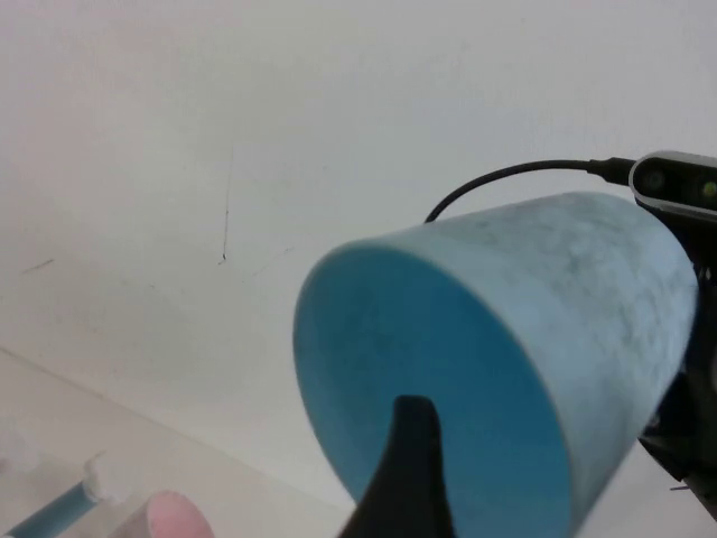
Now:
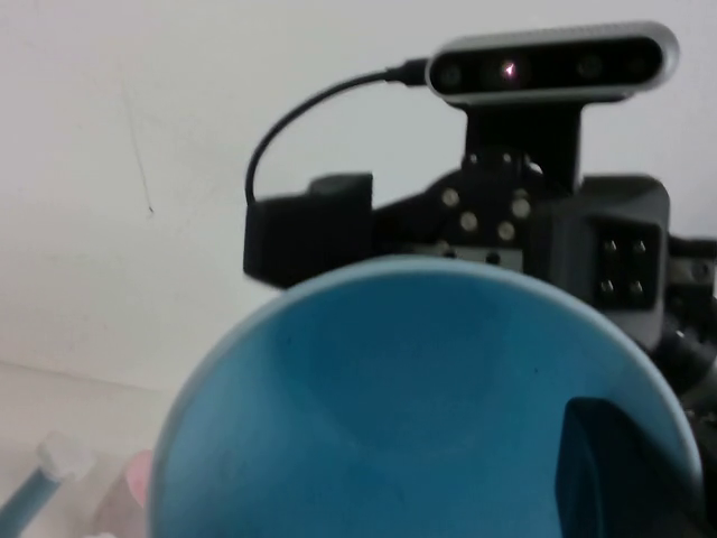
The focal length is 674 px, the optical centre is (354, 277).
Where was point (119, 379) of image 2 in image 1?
[150, 412]
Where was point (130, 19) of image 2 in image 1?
[253, 84]
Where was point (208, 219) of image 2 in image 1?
[275, 276]
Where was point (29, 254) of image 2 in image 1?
[103, 276]
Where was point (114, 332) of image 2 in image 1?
[159, 365]
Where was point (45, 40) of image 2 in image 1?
[173, 87]
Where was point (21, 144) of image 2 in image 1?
[126, 174]
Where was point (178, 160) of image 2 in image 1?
[262, 217]
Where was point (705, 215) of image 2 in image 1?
out of view
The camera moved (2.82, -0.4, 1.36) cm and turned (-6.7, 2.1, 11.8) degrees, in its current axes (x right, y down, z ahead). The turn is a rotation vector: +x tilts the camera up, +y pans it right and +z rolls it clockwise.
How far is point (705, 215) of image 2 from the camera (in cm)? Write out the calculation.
Same point in image 1: out of view, so can't triangulate
Estimated depth: about 75.0 cm
